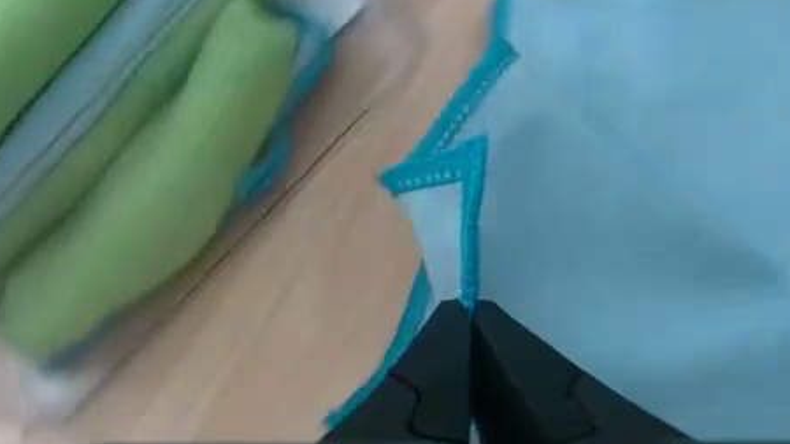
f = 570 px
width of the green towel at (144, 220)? Roughly 4.2 centimeters.
